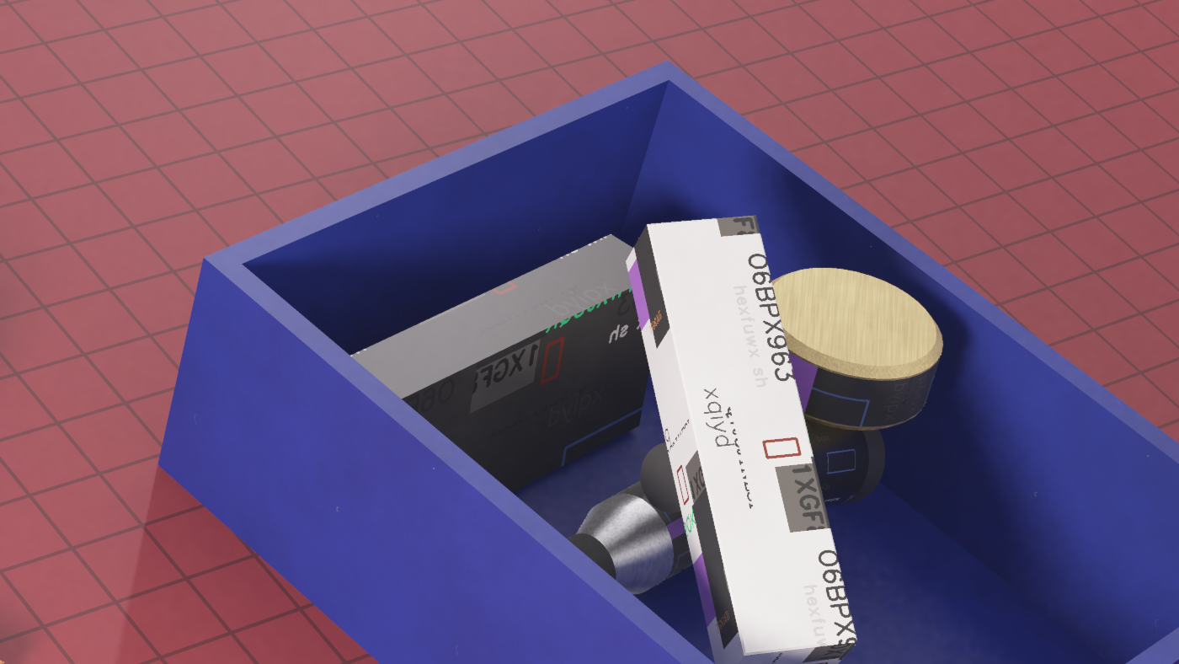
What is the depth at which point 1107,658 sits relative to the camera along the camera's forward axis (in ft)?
5.339

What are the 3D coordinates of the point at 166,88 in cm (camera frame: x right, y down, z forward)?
(-21.4, -12.3, 179.7)

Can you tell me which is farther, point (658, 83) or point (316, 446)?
point (658, 83)

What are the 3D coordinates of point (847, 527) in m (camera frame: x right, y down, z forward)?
(0.120, 0.091, 1.657)

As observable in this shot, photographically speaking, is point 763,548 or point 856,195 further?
point 856,195

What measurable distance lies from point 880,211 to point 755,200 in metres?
0.197

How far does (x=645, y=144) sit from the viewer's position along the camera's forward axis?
171.6cm

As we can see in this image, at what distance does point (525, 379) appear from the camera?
5.167 feet

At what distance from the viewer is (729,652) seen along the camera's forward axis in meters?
1.443

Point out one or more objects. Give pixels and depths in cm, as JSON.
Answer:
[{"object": "can", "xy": [856, 348], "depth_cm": 156.4}]

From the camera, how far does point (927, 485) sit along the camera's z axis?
5.474ft

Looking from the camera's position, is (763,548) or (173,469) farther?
(173,469)

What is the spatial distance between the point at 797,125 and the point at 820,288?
12.62 inches

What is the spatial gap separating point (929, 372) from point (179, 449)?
333mm

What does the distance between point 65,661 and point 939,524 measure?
1.416ft

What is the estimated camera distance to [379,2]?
1.902 meters

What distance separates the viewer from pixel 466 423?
155.5 centimetres

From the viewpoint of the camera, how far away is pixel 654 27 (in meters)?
1.948
